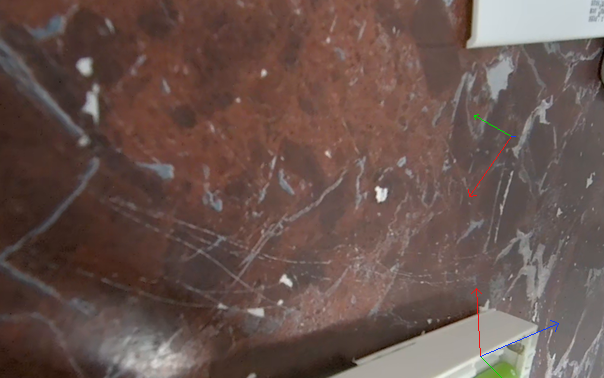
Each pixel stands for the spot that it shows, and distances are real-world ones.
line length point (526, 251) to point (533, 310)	2 in
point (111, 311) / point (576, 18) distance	9 in
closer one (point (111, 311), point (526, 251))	point (111, 311)
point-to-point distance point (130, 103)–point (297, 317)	3 in
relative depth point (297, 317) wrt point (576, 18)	-3 in
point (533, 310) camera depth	10 in
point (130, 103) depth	3 in
